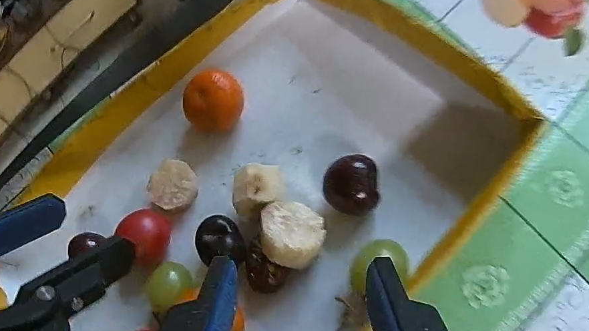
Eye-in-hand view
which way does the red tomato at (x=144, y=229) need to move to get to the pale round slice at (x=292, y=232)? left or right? right
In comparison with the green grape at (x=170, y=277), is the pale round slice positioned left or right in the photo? right
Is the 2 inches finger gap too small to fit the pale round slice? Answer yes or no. no
